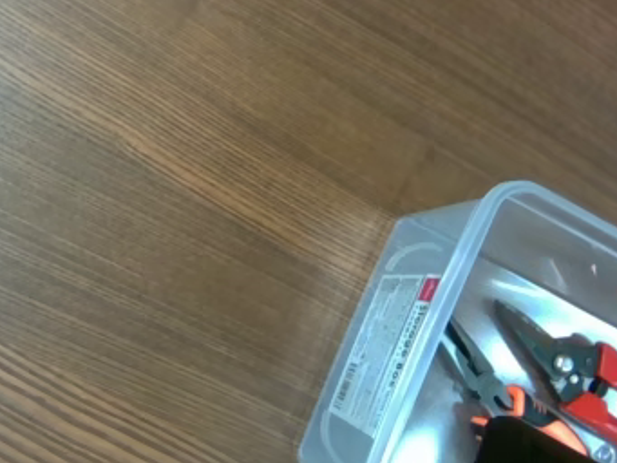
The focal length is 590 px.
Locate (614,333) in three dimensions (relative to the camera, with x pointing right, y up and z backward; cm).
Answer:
(19.7, -6.7, -42.5)

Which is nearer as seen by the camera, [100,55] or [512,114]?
[100,55]

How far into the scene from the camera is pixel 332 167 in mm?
356

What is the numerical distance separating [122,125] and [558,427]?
12.59 inches

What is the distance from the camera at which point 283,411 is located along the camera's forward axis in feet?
1.118

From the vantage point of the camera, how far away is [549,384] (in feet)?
1.312

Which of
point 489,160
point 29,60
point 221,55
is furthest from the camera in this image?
point 489,160

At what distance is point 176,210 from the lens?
1.053 ft

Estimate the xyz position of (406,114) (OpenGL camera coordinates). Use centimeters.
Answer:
(5.7, 7.1, -37.5)

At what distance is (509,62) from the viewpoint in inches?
15.91

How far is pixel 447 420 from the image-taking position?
379 mm

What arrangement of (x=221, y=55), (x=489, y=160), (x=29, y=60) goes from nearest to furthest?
1. (x=29, y=60)
2. (x=221, y=55)
3. (x=489, y=160)

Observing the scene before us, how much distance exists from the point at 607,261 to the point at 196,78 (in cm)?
23.1

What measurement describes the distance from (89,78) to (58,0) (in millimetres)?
45

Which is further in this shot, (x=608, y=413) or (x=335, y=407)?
(x=608, y=413)

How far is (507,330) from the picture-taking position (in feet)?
1.290

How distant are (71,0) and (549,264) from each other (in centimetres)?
31.1

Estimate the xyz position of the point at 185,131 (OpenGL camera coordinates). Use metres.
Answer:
(-0.070, 0.056, -0.324)

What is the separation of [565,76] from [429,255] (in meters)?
0.194

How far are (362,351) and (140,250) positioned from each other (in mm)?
131

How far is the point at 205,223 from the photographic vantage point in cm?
32.7

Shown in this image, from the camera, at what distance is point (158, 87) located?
1.048ft
